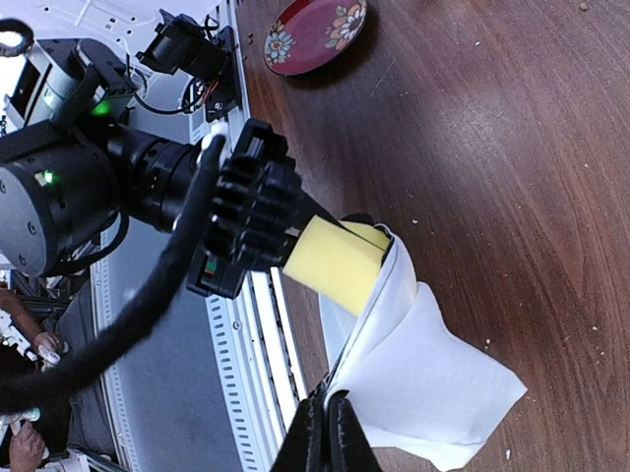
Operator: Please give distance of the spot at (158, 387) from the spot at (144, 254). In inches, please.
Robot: 9.0
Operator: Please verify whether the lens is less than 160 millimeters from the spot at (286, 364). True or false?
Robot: False.
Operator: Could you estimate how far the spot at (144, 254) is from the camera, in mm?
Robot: 526
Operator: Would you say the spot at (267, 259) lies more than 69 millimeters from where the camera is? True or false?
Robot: True.
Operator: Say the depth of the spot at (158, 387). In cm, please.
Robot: 45.8
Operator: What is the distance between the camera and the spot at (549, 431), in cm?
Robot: 19.2
